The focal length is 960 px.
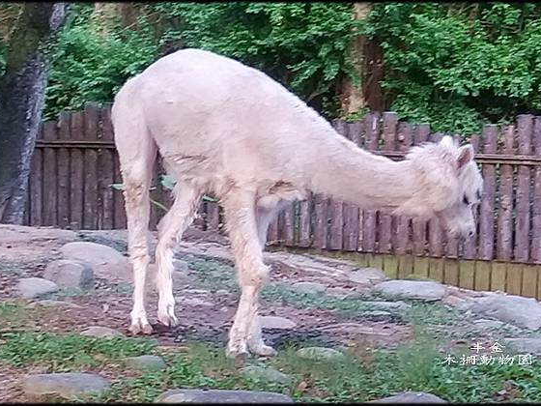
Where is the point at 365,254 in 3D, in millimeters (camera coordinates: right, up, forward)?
(977, -530, 9829)

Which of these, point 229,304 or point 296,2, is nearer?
point 229,304

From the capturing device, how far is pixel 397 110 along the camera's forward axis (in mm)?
10904

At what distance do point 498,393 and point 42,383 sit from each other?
2081 millimetres

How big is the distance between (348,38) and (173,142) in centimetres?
484

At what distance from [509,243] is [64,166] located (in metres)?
4.90

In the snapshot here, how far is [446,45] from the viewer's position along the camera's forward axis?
1036 centimetres

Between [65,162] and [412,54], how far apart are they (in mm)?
3995

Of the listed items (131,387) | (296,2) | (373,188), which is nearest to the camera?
(131,387)

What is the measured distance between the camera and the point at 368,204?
5.36 metres

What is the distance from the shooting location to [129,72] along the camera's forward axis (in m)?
10.6

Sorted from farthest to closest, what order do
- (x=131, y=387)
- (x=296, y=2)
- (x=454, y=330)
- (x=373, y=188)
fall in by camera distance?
(x=296, y=2), (x=454, y=330), (x=373, y=188), (x=131, y=387)

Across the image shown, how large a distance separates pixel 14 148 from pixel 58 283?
2.82m

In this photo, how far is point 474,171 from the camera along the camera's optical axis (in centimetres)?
532

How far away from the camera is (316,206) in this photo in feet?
32.7

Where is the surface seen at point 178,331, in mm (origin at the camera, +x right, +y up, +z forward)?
(-566, -785, 5883)

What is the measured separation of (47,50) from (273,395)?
5959mm

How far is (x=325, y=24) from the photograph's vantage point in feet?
32.5

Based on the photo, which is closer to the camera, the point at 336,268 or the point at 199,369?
the point at 199,369

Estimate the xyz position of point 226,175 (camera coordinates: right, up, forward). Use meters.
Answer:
(-0.25, 0.16, 5.42)

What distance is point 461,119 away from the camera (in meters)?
10.7

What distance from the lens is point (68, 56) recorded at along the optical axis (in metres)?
11.3
